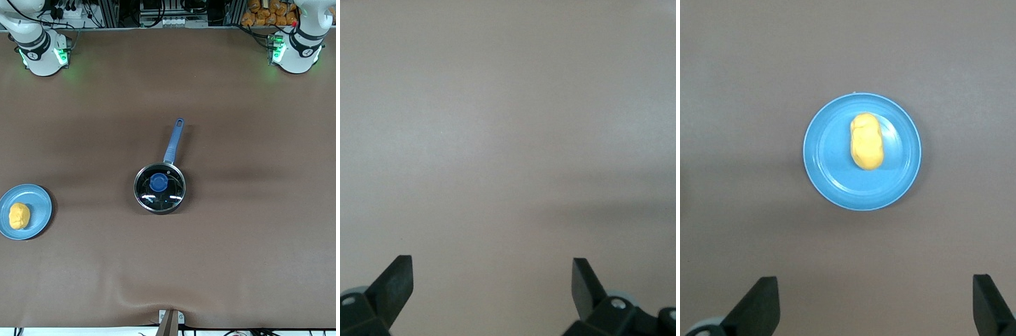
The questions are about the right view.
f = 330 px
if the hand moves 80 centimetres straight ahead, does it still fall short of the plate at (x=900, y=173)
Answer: No.
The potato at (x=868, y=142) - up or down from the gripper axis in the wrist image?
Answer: Up.
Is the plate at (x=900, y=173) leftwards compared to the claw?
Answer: No.
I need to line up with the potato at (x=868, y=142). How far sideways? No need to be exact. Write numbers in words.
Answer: Left by three centimetres.
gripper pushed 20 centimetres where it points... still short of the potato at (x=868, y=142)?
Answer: Yes.
